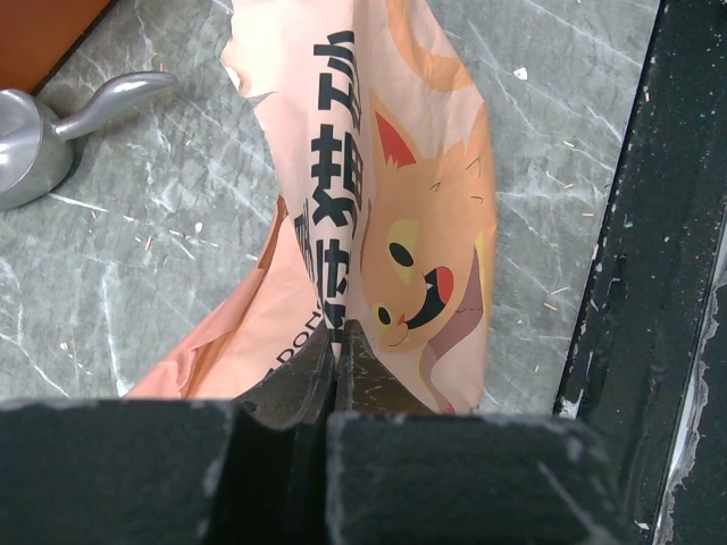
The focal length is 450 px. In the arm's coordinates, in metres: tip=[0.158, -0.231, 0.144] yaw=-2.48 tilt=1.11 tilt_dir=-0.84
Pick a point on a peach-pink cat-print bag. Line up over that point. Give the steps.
Peach-pink cat-print bag: at (352, 178)
Spot straight below the gripper: (344, 328)
Error right in the image ≈ 0.009 m
Error up in the image ≈ 0.037 m
Image right, in the arm's axes = (cos(yaw), sin(yaw)) = (cos(-2.48), sin(-2.48)) = (-0.789, -0.614)
Image up, in the arm's axes = (-sin(yaw), cos(yaw)) = (0.614, -0.789)
Move = error right × image right + error up × image up = 0.009 × (-0.789, -0.614) + 0.037 × (0.614, -0.789) = (0.016, -0.035) m
New position = tip + move = (0.158, -0.231) + (0.016, -0.035) = (0.174, -0.266) m
Distance to move = √(0.016² + (-0.035)²) = 0.038 m
Already lined up (within 0.02 m)? 0.038 ≥ 0.02, so no
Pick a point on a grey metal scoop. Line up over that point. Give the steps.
Grey metal scoop: at (36, 152)
Spot straight below the gripper: (344, 328)
Error right in the image ≈ -0.233 m
Error up in the image ≈ 0.130 m
Image right, in the arm's axes = (cos(yaw), sin(yaw)) = (cos(-2.48), sin(-2.48)) = (-0.789, -0.614)
Image up, in the arm's axes = (-sin(yaw), cos(yaw)) = (0.614, -0.789)
Move = error right × image right + error up × image up = -0.233 × (-0.789, -0.614) + 0.130 × (0.614, -0.789) = (0.264, 0.040) m
New position = tip + move = (0.158, -0.231) + (0.264, 0.040) = (0.422, -0.191) m
Distance to move = √(0.264² + 0.040²) = 0.267 m
Already lined up (within 0.02 m)? 0.267 ≥ 0.02, so no
